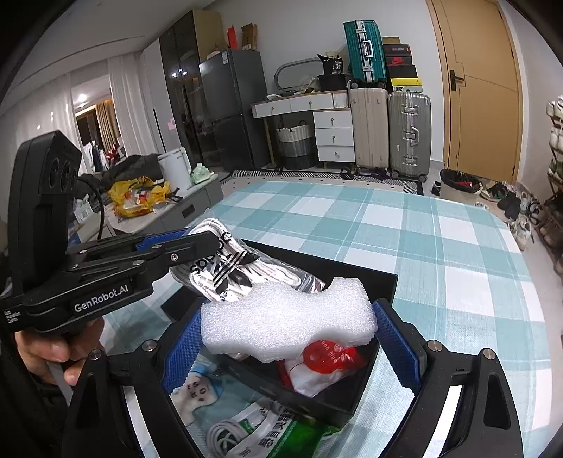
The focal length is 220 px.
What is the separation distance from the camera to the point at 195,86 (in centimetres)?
191.1

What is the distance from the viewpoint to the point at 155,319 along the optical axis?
24.7 centimetres

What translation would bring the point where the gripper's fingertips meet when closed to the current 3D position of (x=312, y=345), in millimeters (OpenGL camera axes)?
(17, -49, -39)

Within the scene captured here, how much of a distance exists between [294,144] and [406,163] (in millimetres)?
1016

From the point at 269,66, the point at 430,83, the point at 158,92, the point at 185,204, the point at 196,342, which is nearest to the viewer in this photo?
the point at 196,342

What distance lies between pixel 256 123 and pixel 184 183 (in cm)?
140.2

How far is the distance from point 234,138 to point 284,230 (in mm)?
2153

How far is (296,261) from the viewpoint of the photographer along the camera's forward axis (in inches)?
8.33

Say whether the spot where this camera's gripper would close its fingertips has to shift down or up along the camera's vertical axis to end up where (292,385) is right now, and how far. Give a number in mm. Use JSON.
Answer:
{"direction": "down", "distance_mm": 74}

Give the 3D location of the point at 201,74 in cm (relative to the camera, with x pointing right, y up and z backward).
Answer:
(-101.7, 189.7, -169.8)

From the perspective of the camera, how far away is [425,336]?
0.591 ft

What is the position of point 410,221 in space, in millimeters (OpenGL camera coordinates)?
(215, 41, -348)

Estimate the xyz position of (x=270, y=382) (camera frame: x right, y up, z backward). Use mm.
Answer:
(-13, -82, -110)

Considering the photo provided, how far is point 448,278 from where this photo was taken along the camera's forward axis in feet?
0.76

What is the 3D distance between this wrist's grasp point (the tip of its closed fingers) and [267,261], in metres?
0.05

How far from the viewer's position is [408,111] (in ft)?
3.98

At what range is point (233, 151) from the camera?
2223mm

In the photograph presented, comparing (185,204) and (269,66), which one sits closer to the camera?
(185,204)

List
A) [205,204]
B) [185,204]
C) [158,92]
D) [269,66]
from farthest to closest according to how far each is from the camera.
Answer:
[158,92], [269,66], [205,204], [185,204]

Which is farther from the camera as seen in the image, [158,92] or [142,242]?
[158,92]

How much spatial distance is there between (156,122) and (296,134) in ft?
7.87

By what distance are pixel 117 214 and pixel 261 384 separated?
125.2 cm

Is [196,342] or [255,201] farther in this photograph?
[255,201]

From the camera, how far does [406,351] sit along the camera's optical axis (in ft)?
0.23

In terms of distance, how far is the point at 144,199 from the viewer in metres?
0.85

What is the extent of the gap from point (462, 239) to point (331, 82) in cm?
175.0

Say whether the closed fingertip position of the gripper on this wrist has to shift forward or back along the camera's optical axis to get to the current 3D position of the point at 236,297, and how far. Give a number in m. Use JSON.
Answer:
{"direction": "forward", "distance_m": 0.020}
